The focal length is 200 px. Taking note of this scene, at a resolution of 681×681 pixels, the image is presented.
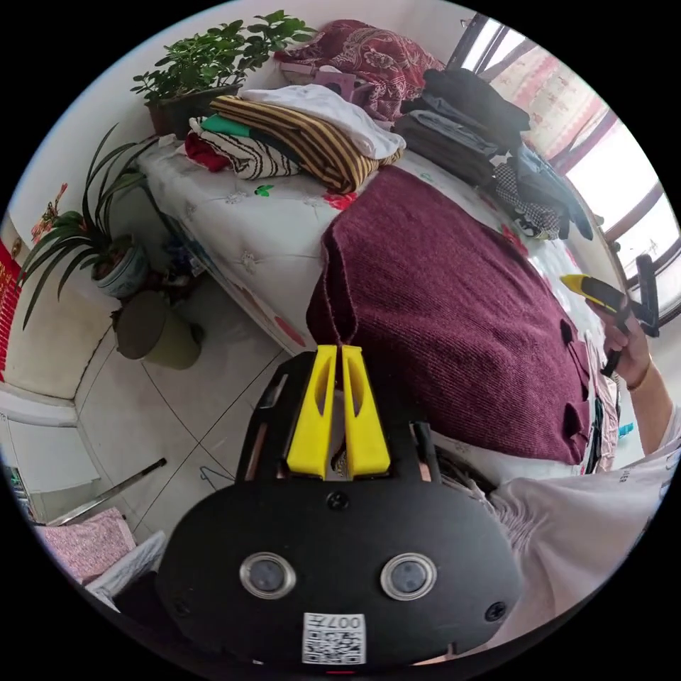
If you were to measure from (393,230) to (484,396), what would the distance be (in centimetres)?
27.4

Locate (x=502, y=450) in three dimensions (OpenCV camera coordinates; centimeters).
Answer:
(23.4, 15.3, 21.6)

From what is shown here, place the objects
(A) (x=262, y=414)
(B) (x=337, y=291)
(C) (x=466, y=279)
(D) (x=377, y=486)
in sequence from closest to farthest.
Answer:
(D) (x=377, y=486) < (A) (x=262, y=414) < (B) (x=337, y=291) < (C) (x=466, y=279)

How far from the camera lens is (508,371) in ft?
0.788

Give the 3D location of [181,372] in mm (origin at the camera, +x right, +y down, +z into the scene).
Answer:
(-908, 146, 896)

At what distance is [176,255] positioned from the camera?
71.8 cm

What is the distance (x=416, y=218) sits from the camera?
0.299 meters

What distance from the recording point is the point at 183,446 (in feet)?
2.612

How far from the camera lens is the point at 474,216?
390 millimetres

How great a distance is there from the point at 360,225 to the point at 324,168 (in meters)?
0.136

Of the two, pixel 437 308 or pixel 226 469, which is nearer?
pixel 437 308

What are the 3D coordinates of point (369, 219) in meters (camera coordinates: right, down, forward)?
(0.038, -0.193, 0.268)

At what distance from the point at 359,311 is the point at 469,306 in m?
0.177

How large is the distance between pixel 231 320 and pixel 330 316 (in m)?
1.055

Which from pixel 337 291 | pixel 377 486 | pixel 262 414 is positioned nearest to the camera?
pixel 377 486

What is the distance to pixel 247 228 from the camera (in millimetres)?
236

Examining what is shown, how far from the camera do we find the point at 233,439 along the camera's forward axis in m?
0.874

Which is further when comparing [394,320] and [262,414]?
[394,320]

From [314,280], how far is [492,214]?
641 mm

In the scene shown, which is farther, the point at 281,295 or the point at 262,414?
the point at 281,295

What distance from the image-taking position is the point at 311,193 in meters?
0.273

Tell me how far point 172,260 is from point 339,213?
100.0 centimetres

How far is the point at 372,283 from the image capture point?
0.753 ft
